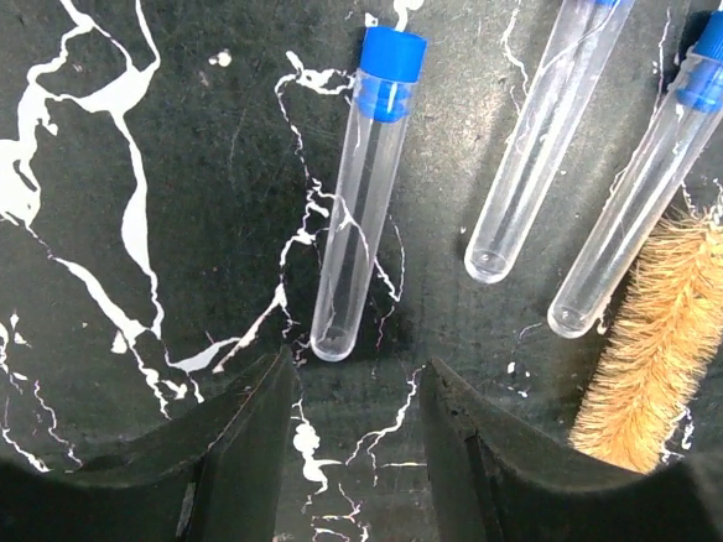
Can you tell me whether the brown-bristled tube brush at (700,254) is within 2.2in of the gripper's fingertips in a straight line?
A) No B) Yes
A
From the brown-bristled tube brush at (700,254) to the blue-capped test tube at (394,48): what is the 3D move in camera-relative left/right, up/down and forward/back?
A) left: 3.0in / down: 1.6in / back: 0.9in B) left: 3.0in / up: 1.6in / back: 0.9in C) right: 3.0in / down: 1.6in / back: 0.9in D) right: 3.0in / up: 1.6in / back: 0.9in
B
